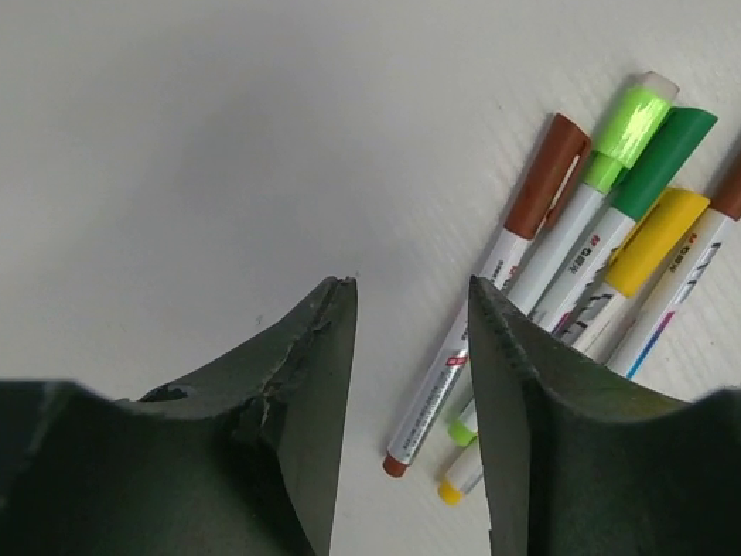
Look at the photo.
[INFO] width of the yellow cap at (678, 210) in scene: 0.013 m
[INFO] the yellow cap at (678, 210) length estimate: 0.041 m
